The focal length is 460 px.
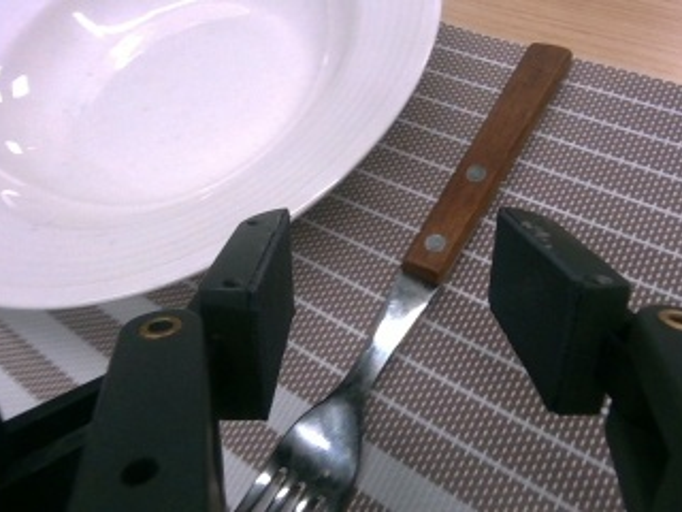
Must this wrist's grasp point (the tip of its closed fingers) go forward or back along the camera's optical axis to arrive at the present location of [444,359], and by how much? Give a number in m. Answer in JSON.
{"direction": "forward", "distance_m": 0.020}

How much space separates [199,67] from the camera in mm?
198

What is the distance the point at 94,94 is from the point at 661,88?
0.22 metres

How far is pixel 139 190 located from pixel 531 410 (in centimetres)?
15.0

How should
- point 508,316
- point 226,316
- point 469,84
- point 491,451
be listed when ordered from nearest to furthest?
point 226,316, point 508,316, point 491,451, point 469,84

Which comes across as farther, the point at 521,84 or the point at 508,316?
the point at 521,84

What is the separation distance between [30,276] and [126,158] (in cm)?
6.6

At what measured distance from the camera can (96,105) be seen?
0.663 ft

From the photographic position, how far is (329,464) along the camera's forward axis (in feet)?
0.41

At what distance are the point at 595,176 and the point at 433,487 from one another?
0.351 feet

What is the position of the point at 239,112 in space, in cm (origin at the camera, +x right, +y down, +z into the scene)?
(-3.9, -5.5, 18.0)

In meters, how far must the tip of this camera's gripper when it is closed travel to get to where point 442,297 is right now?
0.03

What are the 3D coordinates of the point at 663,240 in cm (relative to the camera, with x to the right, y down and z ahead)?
(9.5, -0.5, 13.2)

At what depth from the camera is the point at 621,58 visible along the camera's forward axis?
0.622 ft

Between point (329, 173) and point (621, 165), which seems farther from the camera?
point (621, 165)

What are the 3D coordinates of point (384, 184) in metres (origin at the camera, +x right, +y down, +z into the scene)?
(0.015, -0.025, 0.162)

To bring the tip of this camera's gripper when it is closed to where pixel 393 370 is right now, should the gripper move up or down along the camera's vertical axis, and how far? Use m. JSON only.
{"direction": "down", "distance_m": 0.027}

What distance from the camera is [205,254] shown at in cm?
12.1

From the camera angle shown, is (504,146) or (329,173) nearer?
(329,173)

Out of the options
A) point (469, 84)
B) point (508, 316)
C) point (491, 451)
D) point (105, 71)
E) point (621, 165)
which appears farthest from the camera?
point (105, 71)

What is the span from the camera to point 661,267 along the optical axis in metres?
0.13

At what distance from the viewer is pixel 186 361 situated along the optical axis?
0.213 feet

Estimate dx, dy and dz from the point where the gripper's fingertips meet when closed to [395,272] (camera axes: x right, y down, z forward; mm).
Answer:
(4, -1, 35)

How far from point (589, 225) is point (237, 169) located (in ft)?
0.39

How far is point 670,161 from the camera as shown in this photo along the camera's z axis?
14.2 centimetres

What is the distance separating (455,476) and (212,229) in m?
0.09

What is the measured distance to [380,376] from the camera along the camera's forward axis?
134 millimetres
